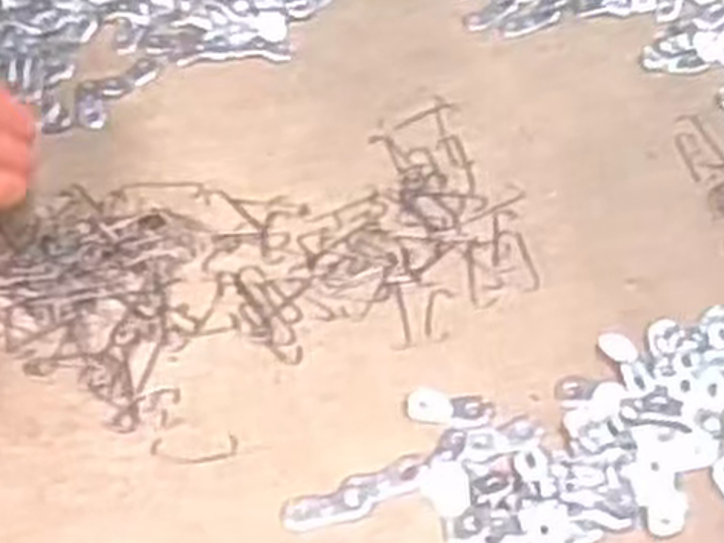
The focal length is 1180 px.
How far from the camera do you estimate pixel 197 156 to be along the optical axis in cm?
64.0

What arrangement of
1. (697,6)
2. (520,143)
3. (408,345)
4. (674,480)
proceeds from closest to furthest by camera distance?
1. (674,480)
2. (408,345)
3. (520,143)
4. (697,6)

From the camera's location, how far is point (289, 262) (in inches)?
23.38

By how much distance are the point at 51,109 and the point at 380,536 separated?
31.4 centimetres

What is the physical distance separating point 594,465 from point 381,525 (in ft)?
0.318

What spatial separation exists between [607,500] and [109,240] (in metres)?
0.273

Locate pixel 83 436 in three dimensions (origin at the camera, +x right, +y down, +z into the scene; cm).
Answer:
(-12.5, 7.4, 52.9)

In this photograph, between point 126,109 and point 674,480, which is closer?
point 674,480

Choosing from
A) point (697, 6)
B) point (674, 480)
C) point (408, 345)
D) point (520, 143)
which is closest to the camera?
point (674, 480)

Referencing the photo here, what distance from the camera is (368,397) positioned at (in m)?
0.542

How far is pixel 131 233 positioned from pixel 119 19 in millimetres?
173

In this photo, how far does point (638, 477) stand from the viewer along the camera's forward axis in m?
0.512

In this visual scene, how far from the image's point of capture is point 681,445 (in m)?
0.523

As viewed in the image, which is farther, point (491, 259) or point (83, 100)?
point (83, 100)

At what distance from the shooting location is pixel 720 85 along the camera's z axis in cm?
67.8

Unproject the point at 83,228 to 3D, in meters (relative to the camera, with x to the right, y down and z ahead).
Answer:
(-0.141, -0.022, 0.600)

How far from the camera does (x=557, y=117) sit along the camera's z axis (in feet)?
2.158

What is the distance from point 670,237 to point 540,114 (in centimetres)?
10.7

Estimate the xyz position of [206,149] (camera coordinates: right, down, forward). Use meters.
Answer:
(-0.084, -0.066, 0.643)

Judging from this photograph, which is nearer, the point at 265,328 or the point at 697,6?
the point at 265,328

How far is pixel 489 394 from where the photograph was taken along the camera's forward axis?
547mm

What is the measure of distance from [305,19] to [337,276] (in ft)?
0.647

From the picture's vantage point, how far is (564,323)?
0.571 m
